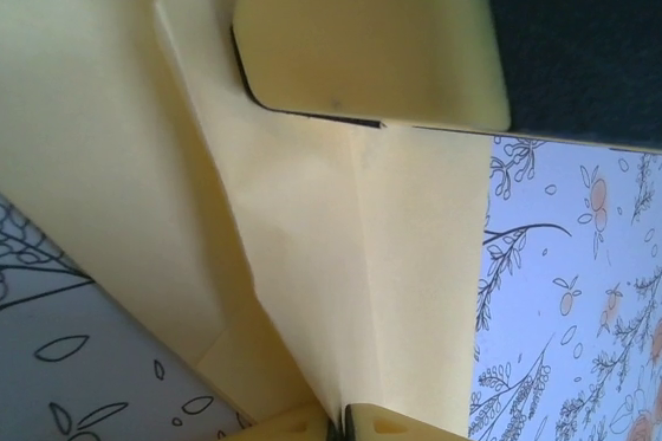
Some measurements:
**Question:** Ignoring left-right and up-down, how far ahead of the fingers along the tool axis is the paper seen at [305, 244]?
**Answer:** Looks like 0.8 cm.

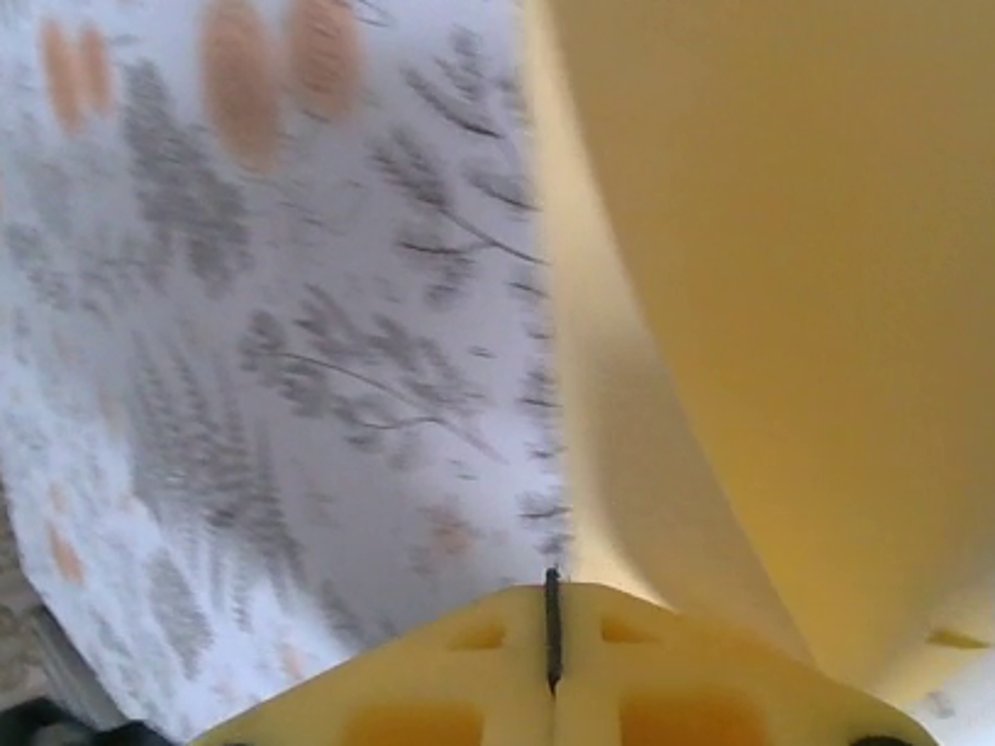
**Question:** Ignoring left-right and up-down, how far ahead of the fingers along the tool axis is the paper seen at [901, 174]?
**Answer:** Looks like 1.6 cm.

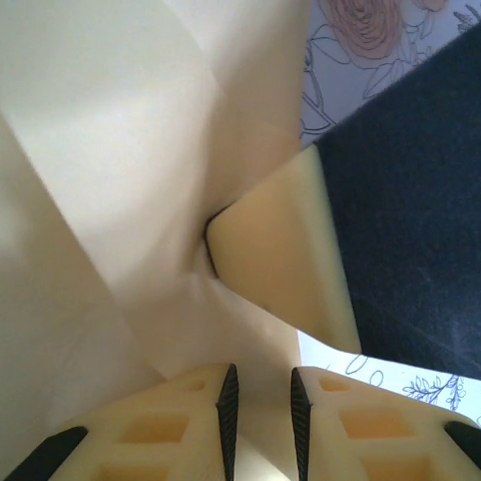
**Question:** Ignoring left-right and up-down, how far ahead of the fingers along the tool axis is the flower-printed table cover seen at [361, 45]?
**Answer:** Looks like 6.8 cm.

